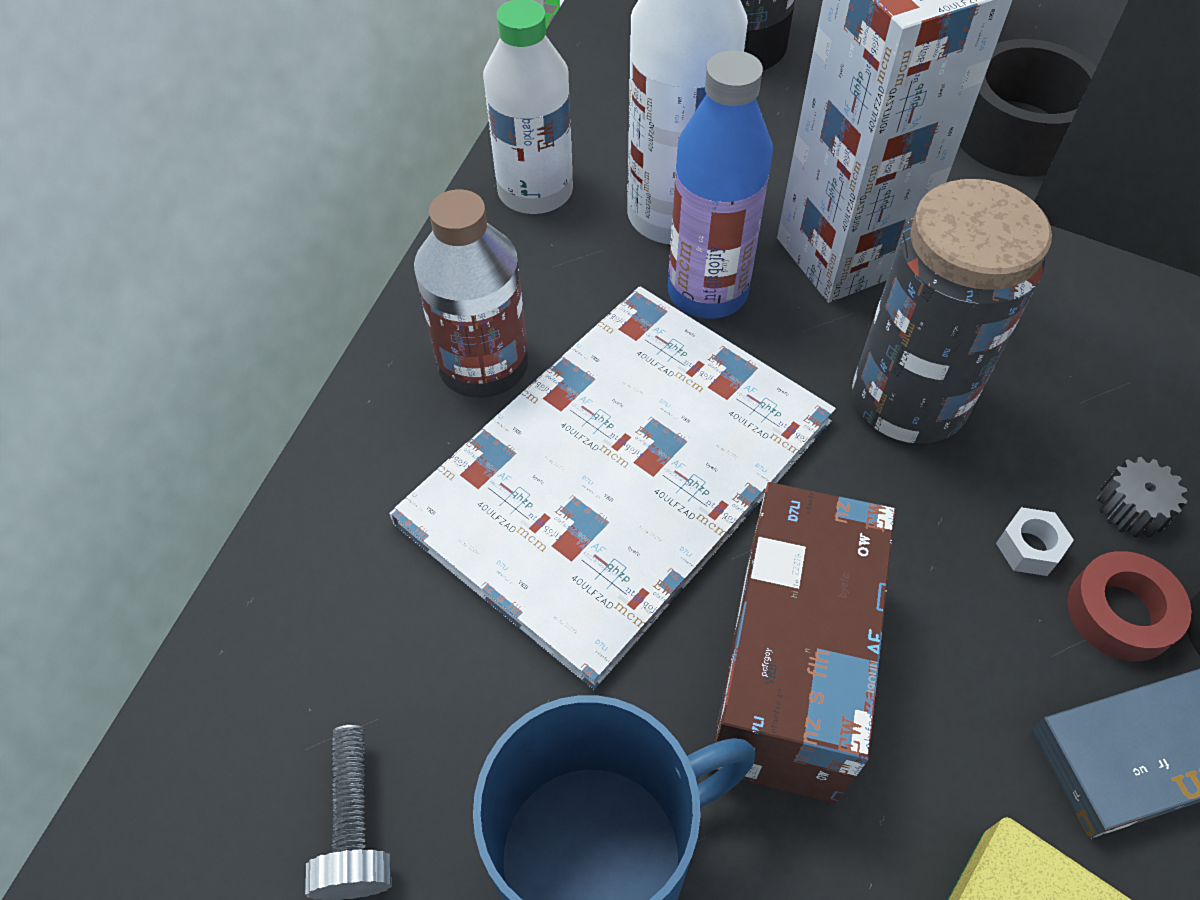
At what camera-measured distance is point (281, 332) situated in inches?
35.99

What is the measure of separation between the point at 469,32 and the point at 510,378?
0.65 meters

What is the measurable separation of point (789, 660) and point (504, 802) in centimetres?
14.5

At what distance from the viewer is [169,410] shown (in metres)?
0.79

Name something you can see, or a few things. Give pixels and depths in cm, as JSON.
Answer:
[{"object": "nut", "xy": [1041, 529], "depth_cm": 57.3}]

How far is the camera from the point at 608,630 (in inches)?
21.06

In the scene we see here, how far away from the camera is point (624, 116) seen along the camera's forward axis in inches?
30.86

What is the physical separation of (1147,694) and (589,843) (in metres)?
0.29

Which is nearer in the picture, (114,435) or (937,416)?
(937,416)

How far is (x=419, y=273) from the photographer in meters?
0.57

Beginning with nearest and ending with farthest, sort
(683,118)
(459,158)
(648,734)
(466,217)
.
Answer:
(648,734) < (466,217) < (683,118) < (459,158)

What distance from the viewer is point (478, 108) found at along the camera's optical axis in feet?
3.93

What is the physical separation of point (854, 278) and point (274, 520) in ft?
1.31

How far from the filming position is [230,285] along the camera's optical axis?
81.8 cm

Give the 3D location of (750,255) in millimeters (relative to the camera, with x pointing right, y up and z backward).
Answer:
(95, 123, -636)

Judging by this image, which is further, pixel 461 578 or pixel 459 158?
pixel 459 158

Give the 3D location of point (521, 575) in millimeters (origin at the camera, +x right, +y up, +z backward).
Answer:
(-43, -69, -553)

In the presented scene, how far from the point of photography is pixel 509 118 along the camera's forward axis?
2.160ft
